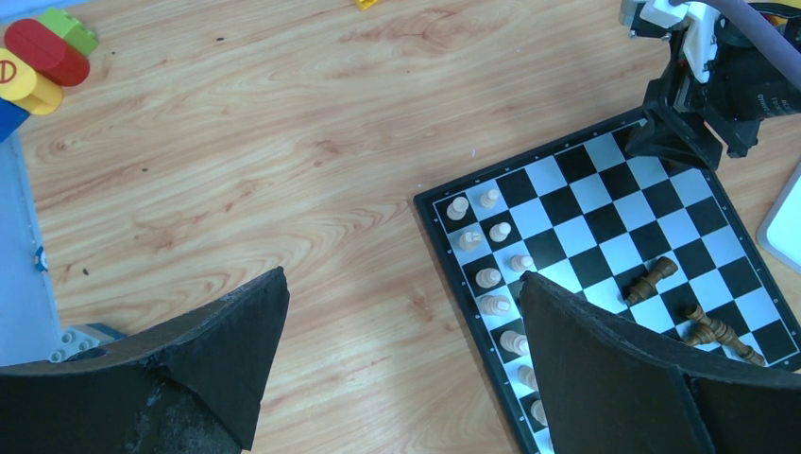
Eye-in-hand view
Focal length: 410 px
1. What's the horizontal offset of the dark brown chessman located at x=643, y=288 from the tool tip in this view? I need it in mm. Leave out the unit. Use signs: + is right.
211
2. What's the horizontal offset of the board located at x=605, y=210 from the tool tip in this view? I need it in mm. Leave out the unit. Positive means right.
188
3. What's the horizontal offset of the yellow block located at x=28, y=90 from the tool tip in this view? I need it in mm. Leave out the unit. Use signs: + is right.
-354
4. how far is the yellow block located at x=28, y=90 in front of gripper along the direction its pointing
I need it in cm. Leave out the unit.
25.9
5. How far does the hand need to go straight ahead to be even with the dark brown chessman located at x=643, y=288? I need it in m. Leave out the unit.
0.108
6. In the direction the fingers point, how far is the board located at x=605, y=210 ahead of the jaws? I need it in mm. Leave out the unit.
179
